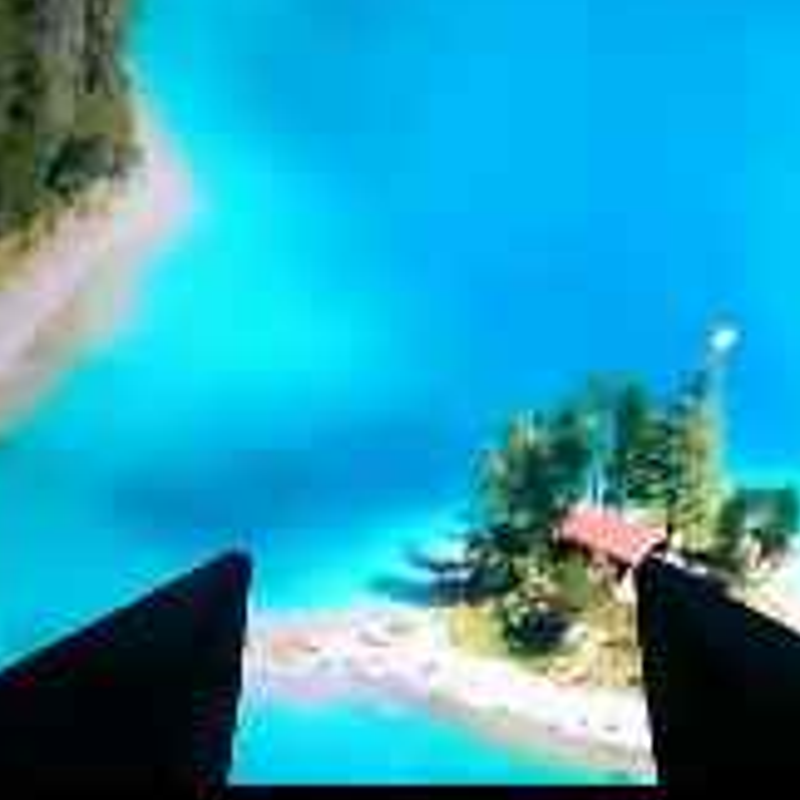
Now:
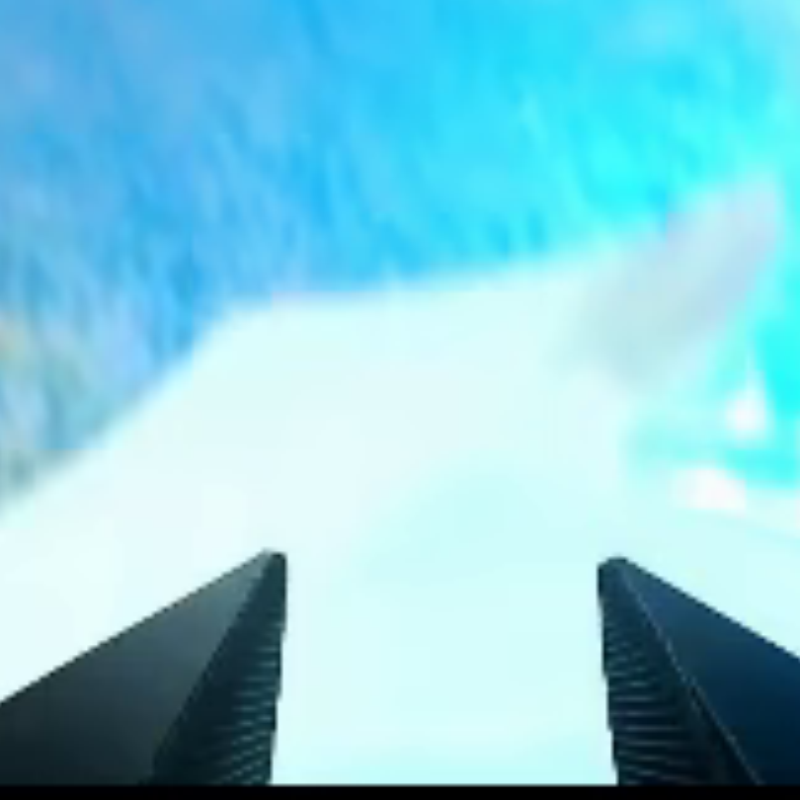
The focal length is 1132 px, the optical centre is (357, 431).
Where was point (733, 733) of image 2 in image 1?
on the gripper
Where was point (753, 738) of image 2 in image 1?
on the gripper
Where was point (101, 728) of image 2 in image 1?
on the gripper
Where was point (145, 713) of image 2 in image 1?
on the gripper
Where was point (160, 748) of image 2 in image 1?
on the gripper
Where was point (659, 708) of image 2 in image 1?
on the gripper
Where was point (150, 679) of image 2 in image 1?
on the gripper
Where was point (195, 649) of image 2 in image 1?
on the gripper
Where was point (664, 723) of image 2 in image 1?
on the gripper
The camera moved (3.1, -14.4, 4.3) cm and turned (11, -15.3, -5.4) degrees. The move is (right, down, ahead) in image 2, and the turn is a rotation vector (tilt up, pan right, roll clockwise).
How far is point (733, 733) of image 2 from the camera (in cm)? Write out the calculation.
Match in image 1: it moves with the camera, so can't triangulate
Estimated depth: about 12.4 cm
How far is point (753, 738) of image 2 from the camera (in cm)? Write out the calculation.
Match in image 1: it moves with the camera, so can't triangulate
Estimated depth: about 11.9 cm
